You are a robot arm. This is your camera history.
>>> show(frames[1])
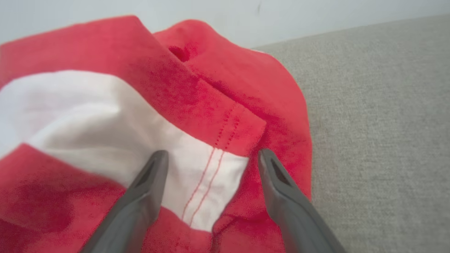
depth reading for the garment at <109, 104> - 8.7 cm.
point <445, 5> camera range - 33.9 cm.
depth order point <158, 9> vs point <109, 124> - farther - Point <158, 9>.
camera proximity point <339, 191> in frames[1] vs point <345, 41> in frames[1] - Point <339, 191> in frames[1].
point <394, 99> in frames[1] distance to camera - 14.6 cm.
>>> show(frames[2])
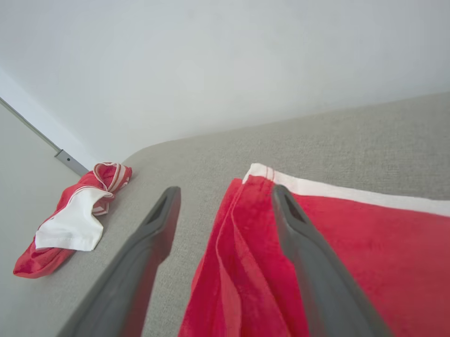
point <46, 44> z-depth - 67.6 cm.
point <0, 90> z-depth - 82.2 cm.
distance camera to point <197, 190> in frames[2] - 34.3 cm.
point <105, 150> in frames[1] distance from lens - 8.7 cm.
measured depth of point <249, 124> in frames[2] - 56.3 cm.
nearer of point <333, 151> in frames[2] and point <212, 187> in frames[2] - Point <333, 151> in frames[2].
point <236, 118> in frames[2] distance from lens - 56.9 cm.
